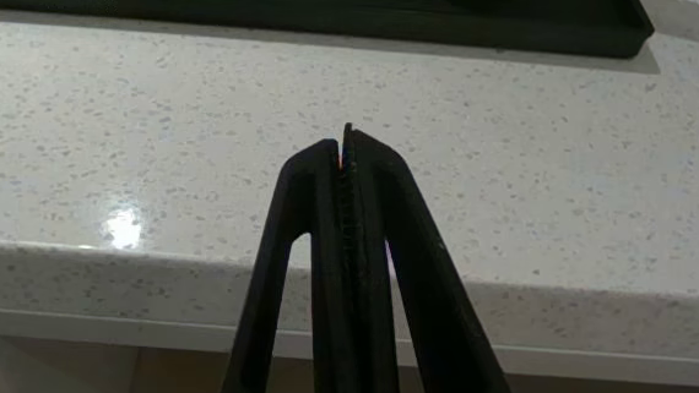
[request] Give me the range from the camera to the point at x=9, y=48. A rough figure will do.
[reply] 0.37 meters
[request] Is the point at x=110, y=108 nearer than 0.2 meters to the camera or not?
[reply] no
